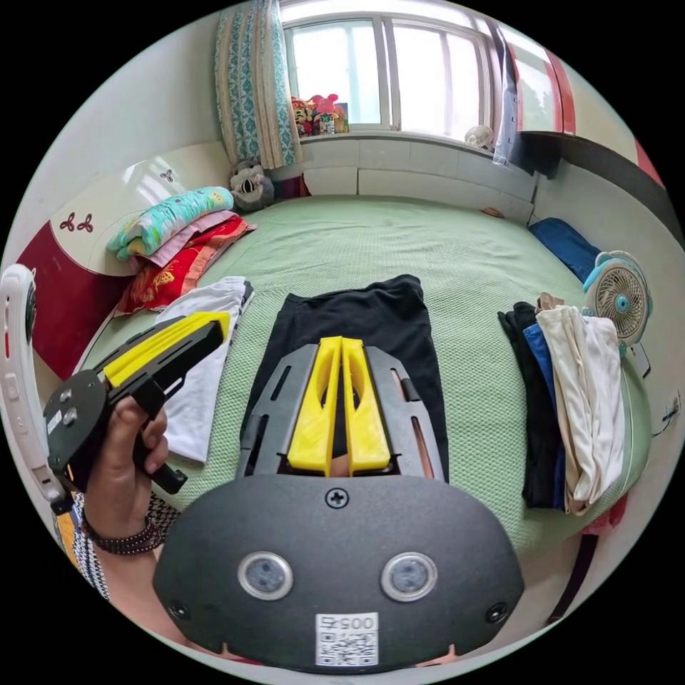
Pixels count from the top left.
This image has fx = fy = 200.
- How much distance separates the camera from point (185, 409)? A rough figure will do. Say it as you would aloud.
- Twenty-nine centimetres
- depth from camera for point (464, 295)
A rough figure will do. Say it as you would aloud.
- Forty-six centimetres
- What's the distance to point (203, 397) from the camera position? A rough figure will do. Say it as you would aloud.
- Thirty-one centimetres
